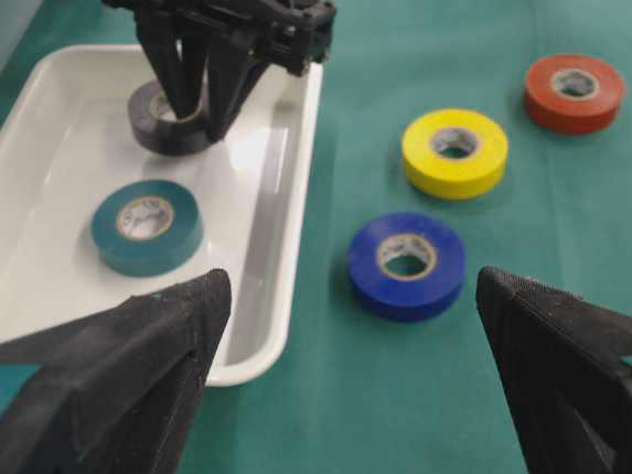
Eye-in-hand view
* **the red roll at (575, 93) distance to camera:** 54.4 cm
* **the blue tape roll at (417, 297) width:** 7.2 cm
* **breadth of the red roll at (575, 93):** 7.4 cm
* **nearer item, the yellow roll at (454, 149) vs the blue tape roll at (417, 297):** The blue tape roll
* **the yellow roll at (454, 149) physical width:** 7.2 cm
